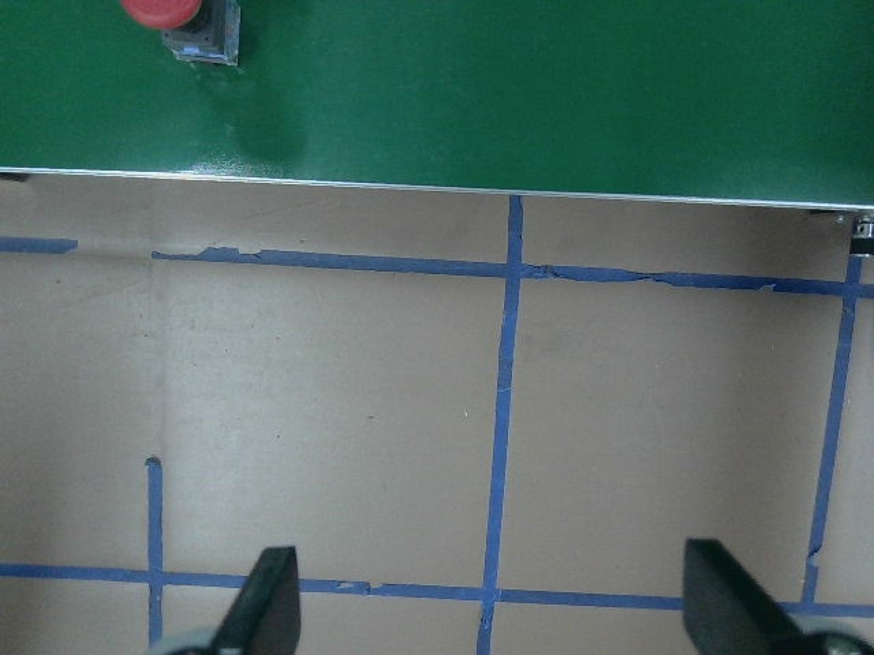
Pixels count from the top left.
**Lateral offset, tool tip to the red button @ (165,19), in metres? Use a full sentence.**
To be in line with the red button @ (165,19), the fingertips should slide 0.139 m to the left.

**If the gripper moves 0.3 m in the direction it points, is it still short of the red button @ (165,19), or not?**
No

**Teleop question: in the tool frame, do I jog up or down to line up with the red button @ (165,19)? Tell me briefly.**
Move up.

